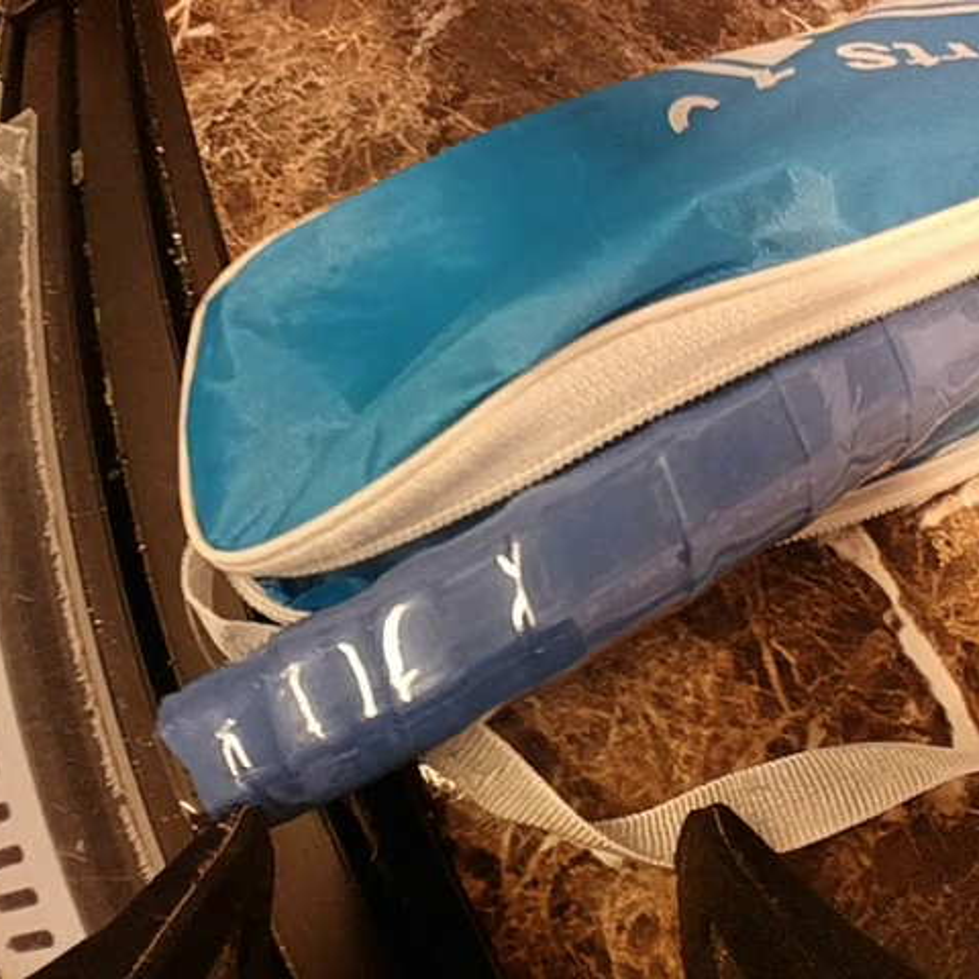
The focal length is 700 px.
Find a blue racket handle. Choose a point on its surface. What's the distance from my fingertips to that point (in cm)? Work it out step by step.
Where the fingertips would meet: at (475, 845), depth ≈ 9.4 cm
Blue racket handle: at (592, 551), depth ≈ 9.2 cm
Ahead = object depth - fingertip depth = 9.2 - 9.4 = -0.2 cm
Right of the fingertips ≈ 1.5 cm
Down from the fingertips ≈ -4.4 cm
Total distance = √(ahead² + right² + down²) = √((-0.2)² + 1.5² + (-4.4)²) = 4.7 cm
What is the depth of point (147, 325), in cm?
16.2
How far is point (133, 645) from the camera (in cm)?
13.9
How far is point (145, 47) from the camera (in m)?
0.204
